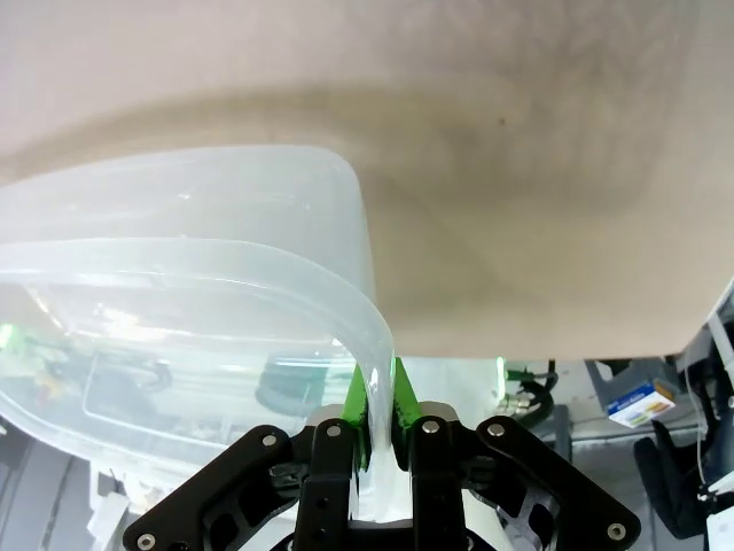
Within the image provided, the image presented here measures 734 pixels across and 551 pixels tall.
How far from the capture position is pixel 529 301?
22.8 cm

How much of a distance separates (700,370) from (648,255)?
1.976 m

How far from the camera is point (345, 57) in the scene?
0.458 ft

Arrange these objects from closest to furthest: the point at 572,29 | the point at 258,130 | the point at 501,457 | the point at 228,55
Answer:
the point at 501,457 → the point at 572,29 → the point at 228,55 → the point at 258,130

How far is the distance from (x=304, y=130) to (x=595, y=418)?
7.162 feet

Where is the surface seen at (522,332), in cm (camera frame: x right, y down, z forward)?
(9.8, 3.1, 24.9)

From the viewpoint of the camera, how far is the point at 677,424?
5.657 ft

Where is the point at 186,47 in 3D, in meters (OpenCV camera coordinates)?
(-0.073, -0.095, 0.137)

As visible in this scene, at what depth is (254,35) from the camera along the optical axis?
13.4 centimetres

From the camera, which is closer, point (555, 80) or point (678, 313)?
point (555, 80)

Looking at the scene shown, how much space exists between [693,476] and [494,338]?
212.7cm

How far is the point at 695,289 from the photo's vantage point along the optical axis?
0.206 meters

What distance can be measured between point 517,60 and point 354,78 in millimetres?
63

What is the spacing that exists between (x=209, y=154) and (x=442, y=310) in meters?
0.153

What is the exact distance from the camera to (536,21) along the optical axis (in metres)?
0.120

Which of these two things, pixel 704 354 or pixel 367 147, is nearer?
pixel 367 147

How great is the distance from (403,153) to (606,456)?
8.336 ft

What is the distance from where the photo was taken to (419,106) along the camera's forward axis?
0.499 ft

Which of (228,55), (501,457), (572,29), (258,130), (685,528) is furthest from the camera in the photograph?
(685,528)

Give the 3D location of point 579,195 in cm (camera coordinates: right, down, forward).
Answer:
(9.8, -4.1, 17.3)

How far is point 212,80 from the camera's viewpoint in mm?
149

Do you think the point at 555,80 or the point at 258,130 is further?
the point at 258,130

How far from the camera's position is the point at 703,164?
14.7 cm
